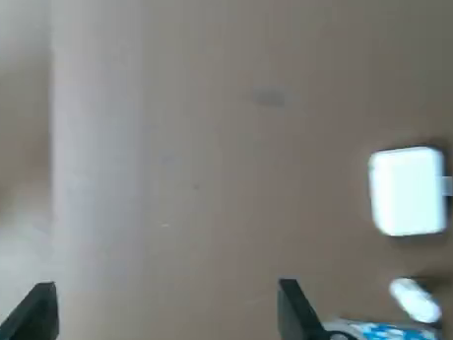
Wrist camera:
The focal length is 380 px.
Operator: Forward distance along the gripper's pointing direction, fingertips to the white box @ column 408, row 190?
Robot: 0.311 m
Operator: Relative to the hand, does the white box @ column 408, row 190 fall on the left or right?
Robot: right
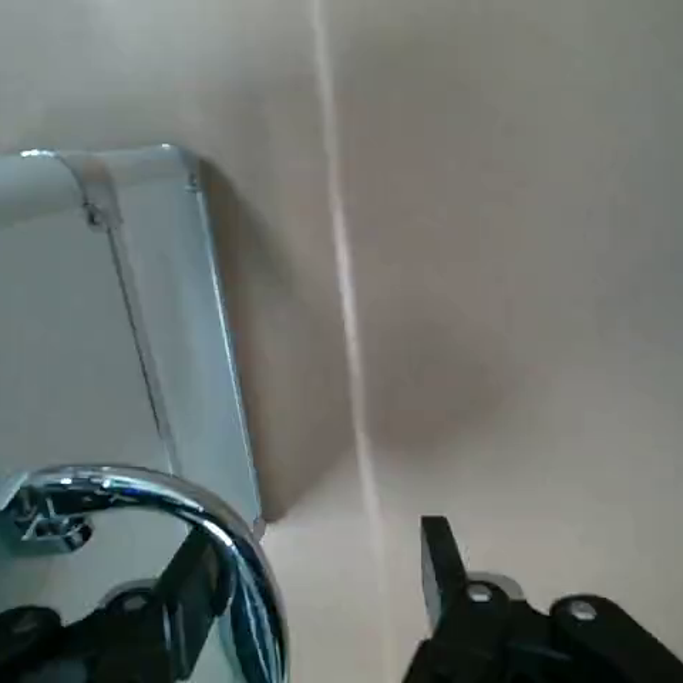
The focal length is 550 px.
Operator: Relative to the hand, does the handle @ column 187, row 493 fall on the left or right?
Robot: left
